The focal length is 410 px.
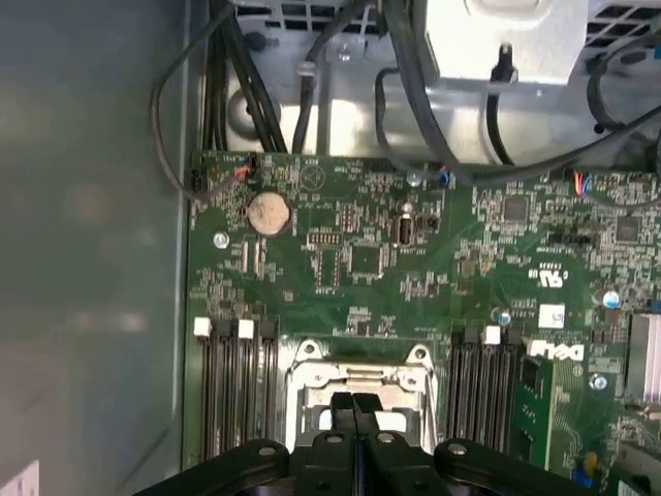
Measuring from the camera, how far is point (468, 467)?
0.101 metres

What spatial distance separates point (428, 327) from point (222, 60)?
0.175 metres

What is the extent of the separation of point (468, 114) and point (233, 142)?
126 mm

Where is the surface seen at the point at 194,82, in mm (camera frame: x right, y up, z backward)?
(-68, 87, -205)

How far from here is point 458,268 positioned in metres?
0.207

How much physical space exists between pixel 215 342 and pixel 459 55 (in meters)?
0.161

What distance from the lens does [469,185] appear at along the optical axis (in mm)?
190

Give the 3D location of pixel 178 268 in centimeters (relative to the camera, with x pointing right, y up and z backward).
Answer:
(-7.4, -0.7, -20.0)

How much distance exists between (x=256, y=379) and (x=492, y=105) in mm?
184

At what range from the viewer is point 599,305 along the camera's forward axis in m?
0.208

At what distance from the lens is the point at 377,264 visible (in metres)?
0.207

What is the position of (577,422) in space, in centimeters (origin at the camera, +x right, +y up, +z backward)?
(13.0, -8.8, -21.1)

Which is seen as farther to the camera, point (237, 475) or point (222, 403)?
point (222, 403)

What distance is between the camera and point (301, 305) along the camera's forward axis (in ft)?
0.679

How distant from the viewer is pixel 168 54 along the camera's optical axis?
0.574ft

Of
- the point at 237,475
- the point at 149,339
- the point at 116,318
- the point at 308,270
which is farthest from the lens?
the point at 308,270

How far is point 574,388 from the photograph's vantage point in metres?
0.210

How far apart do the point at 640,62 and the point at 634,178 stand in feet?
0.219

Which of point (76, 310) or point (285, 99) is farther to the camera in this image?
point (285, 99)

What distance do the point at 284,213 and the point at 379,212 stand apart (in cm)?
4.7

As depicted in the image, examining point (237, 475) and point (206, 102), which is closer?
point (237, 475)

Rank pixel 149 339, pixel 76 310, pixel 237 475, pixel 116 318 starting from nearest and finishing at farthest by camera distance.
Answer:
pixel 237 475 < pixel 76 310 < pixel 116 318 < pixel 149 339

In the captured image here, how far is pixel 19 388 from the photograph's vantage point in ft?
0.315
